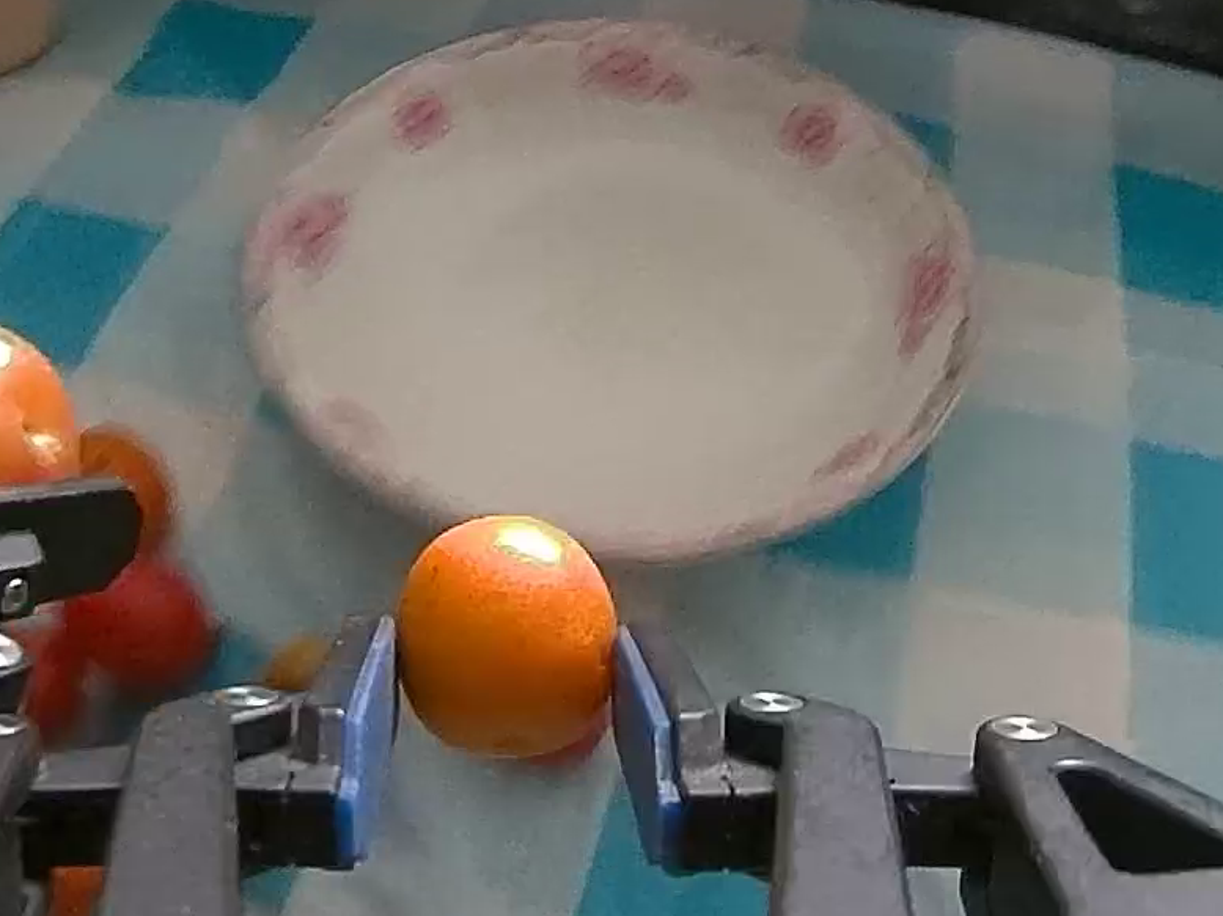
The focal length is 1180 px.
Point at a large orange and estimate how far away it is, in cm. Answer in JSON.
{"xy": [505, 618], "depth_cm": 13.3}
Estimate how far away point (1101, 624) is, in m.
0.238
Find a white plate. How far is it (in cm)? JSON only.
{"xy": [635, 285], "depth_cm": 29.8}
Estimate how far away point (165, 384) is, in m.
0.292
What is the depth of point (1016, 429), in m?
0.273
